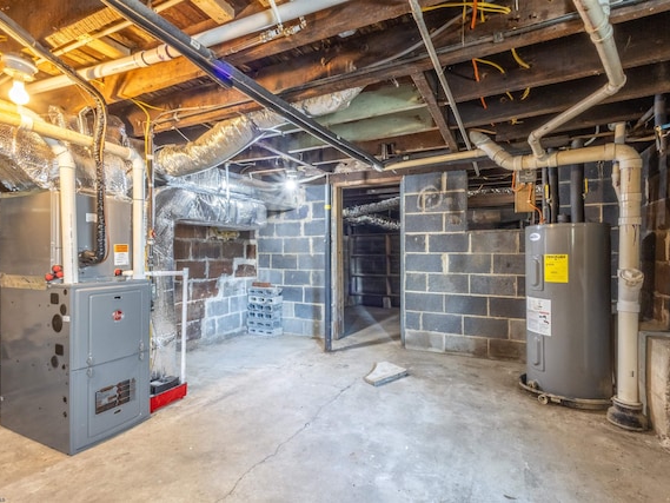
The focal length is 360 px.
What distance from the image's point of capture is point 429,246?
3.93m

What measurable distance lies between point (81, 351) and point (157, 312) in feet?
2.25

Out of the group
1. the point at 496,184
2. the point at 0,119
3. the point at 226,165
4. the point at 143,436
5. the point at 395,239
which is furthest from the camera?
the point at 395,239

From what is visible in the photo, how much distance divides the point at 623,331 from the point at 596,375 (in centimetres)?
40

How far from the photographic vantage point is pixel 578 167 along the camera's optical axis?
2.64 m

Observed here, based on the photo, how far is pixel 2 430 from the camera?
2.17 metres

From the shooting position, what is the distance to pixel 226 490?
5.38ft

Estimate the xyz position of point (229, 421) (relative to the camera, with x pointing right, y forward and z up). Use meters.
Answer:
(-0.68, 2.31, -1.09)

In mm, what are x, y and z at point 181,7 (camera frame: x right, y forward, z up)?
(-668, 1558, 1063)

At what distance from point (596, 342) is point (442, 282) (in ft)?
5.07

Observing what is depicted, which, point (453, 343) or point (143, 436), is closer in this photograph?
point (143, 436)

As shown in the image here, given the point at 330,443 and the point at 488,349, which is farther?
the point at 488,349

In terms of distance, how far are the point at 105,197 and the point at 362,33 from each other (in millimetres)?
1744

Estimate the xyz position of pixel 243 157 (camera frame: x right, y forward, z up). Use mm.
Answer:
(-884, 3441, 905)

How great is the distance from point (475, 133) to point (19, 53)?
9.24 ft

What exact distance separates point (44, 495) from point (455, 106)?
288 cm

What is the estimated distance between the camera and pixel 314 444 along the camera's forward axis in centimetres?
203

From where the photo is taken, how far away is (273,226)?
15.9 feet

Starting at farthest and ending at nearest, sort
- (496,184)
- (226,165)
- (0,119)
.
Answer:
(496,184) > (226,165) > (0,119)

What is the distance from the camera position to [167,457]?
190cm

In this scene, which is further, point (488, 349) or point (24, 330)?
point (488, 349)

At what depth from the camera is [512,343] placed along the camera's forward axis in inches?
140

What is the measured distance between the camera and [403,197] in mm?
4041
